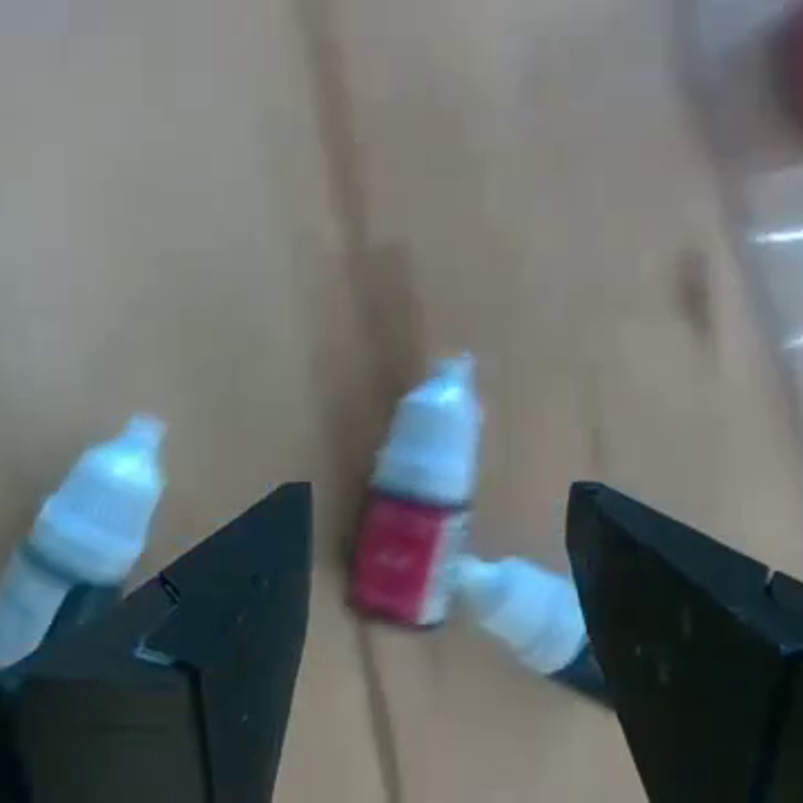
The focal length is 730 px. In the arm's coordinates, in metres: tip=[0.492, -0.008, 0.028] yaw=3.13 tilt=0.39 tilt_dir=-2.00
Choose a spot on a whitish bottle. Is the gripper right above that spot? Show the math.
Whitish bottle: pixel (90, 531)
Spot straight below the gripper: (429, 506)
Error right in the picture ≈ -0.056 m
Error up in the picture ≈ -0.003 m
Picture right, in the arm's axes = (cos(yaw), sin(yaw)) = (cos(3.13), sin(3.13)) = (-1.000, 0.012)
Picture up, in the arm's axes = (-sin(yaw), cos(yaw)) = (-0.012, -1.000)
Move = error right × picture right + error up × picture up = -0.056 × (-1.000, 0.012) + (-0.003) × (-0.012, -1.000) = (0.056, 0.002) m
New position = tip + move = (0.492, -0.008) + (0.056, 0.002) = (0.548, -0.006) m
Distance to move = √(0.056² + 0.002²) = 0.056 m
Lined up (within 0.02 m)? 0.056 ≥ 0.02, so no
